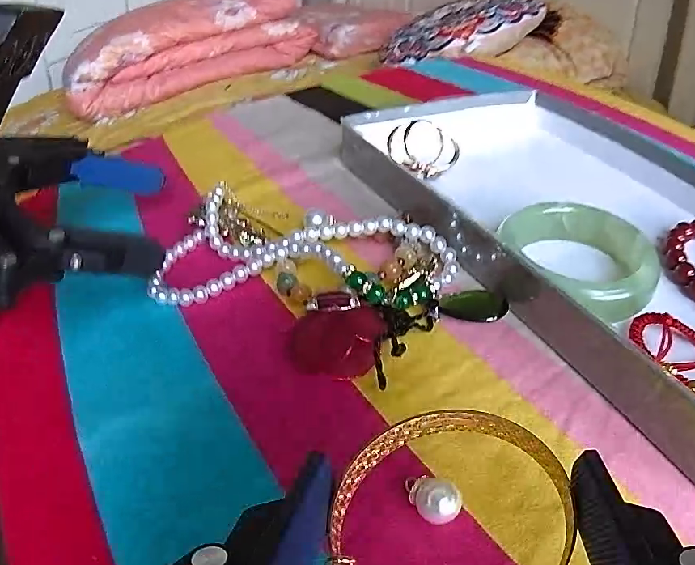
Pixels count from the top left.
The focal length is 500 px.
Q: Say the depth of the spot at pixel (379,445). (in centimetres) Answer in a sentence.
A: Its depth is about 13.0 centimetres.
Q: Could you estimate how far the spot at pixel (371,121) is from the camera, in centimetres? Tell me briefly.
A: About 32.4 centimetres from the camera.
Q: what is distance of the spot at pixel (458,461) to the camera
(in centimetres) Answer in a sentence.
A: The depth is 15.2 centimetres.
Q: Checking: how far is the spot at pixel (64,282) from my camera right now, in centimetres? Tell me briefly.
A: 26.9 centimetres or so.
Q: distance camera the spot at pixel (97,538)
(in centimetres) Tell me briefly.
A: Looks like 14.2 centimetres.
Q: Depth of the spot at pixel (574,11) from the viewer, in centimetres? Tell me briefly.
A: Estimated at 98.0 centimetres.
Q: please estimate depth for the spot at pixel (465,397)
(in centimetres) Tell me briefly.
A: Estimated at 17.3 centimetres.
Q: Estimate the real-world distance between the spot at pixel (465,397) and the spot at pixel (64,282). (in centimetres) Tell me briefly.
A: About 24.1 centimetres, straight-line.
